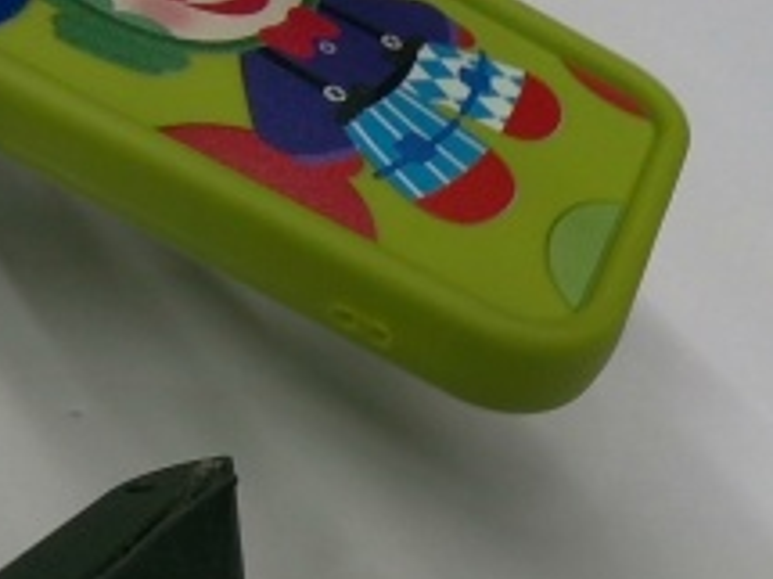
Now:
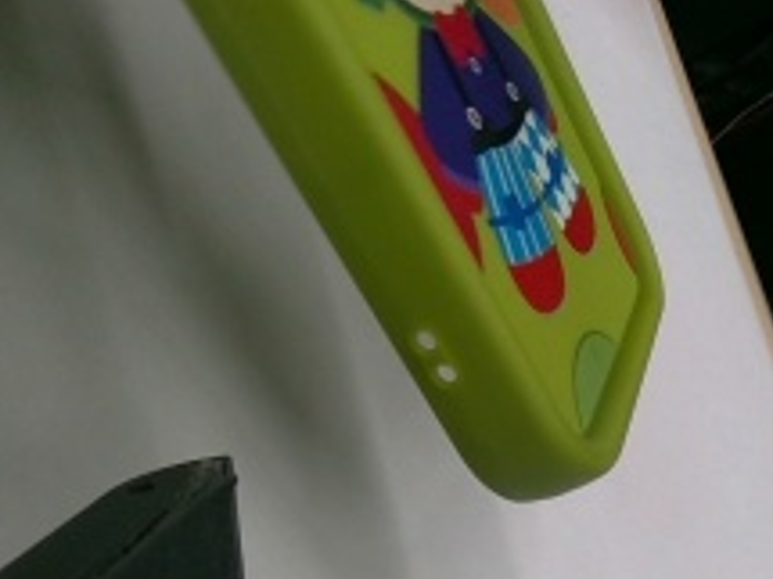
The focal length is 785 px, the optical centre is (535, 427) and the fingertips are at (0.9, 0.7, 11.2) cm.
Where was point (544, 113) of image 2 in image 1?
[449, 36]
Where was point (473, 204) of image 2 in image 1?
[347, 169]
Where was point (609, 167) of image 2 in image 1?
[567, 39]
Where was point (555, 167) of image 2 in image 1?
[477, 78]
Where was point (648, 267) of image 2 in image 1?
[661, 106]
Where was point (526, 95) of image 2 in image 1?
[414, 35]
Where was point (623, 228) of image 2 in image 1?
[612, 84]
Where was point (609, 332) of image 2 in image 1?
[606, 195]
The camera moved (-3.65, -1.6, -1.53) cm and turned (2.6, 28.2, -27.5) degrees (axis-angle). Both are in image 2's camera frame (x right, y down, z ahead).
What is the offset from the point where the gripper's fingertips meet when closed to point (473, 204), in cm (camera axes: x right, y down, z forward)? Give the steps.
In image 1: (347, 169)
Lens distortion: small
With the camera's turn undone = (347, 169) rotated by (-2.6, -28.2, 27.5) degrees = (53, -21)
Shift in x = 53 - 473 = -420 px
Pixels from centre = 53 - 535 = -482 px
Depth = (focal length × move right - pixels from centre × move ahead) / shift = (785 × (-3.65) - (-482) × (-1.53)) / (-420) = (-2865.25 - 737.46) / (-420) = -3602.71 / (-420) = 8.6 cm
Right of the camera = (x - centre x) × depth / focal length = (473 - 535) × 8.6 / 785 = -0.7 cm
Down from the camera = (y - centre y) × depth / focal length = (204 - 427) × 8.6 / 785 = -2.4 cm
From the fingertips = (right, down, depth) - fingertips = (-0.7, -2.4, 8.6) - (0.9, 0.7, 11.2) = (-1.6, -3.1, -2.6) cm
Between the fingers? no
